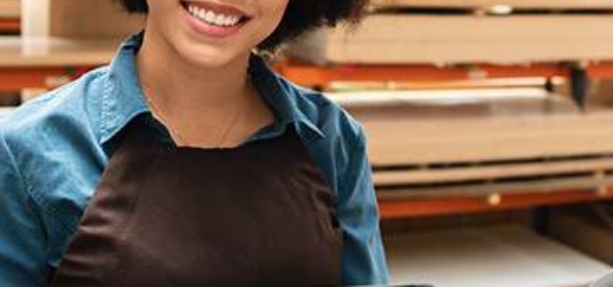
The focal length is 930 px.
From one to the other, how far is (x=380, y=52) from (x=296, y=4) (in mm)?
2728

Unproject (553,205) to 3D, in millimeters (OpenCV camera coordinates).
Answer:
(1624, 407, 6153)

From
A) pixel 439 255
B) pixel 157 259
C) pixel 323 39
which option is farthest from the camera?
pixel 439 255

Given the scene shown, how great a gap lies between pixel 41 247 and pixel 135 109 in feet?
0.80

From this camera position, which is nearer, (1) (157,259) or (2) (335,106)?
(1) (157,259)

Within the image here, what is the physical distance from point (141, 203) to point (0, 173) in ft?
0.67

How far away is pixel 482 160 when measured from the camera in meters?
4.75

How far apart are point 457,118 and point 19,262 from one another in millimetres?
3573

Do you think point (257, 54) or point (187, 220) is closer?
point (187, 220)

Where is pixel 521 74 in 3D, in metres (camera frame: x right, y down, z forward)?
(1.15, -0.37, 4.94)

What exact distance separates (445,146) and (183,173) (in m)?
3.31

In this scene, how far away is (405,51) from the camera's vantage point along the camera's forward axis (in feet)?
14.9

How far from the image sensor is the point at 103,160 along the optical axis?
1.42 m

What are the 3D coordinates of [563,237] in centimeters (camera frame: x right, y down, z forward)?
(166, 61, 606)

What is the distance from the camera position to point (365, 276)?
166 centimetres

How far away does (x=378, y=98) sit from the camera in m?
5.46

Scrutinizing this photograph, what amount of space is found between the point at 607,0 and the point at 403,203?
152cm

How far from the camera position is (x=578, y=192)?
518cm

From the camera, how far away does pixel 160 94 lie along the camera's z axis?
156 cm

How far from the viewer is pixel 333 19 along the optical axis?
6.07 feet

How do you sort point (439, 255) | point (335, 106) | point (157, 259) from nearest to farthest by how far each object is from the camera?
point (157, 259) → point (335, 106) → point (439, 255)

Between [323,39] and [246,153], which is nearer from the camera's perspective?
[246,153]

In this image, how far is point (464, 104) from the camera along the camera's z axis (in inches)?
205
